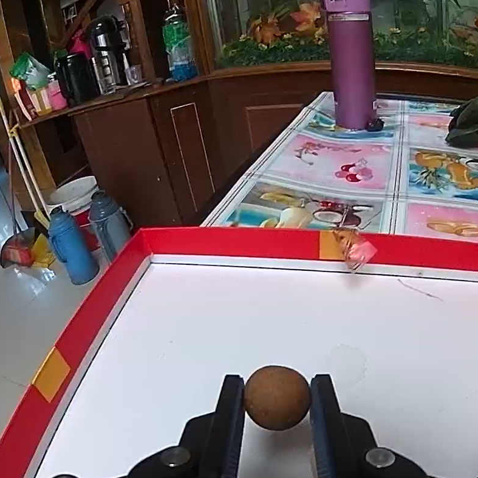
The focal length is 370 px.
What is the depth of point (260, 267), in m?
0.249
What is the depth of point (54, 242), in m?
1.407
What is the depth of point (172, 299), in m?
0.232
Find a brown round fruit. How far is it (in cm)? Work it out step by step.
Position in the image: (276, 393)
Edge pixels: (277, 365), (277, 430)
Apparent size = 430 - 365 = 65 px
True size: about 2.0 cm
Distance from the camera = focal length * true size / apparent size = 370 * 2.0 / 65 = 11.4 cm
